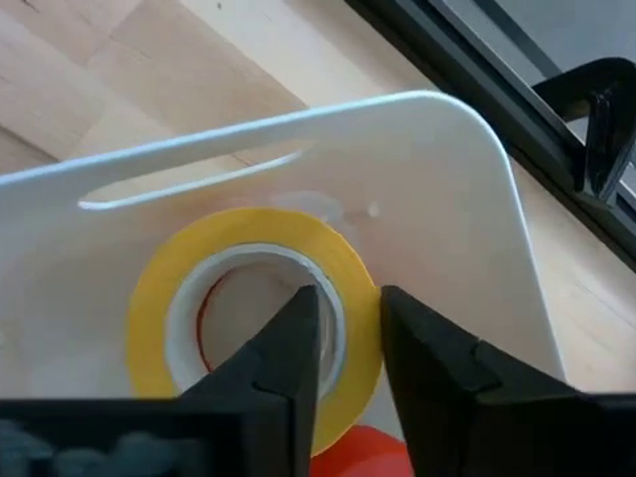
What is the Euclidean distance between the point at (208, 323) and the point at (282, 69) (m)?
Close to 0.113 meters.
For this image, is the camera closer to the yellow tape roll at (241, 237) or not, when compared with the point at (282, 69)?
Yes
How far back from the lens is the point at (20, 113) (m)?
About 0.143 meters.
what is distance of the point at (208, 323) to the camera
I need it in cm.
12.7 centimeters from the camera.
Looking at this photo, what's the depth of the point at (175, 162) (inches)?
Roughly 4.4 inches from the viewpoint.
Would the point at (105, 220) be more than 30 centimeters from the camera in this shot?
No
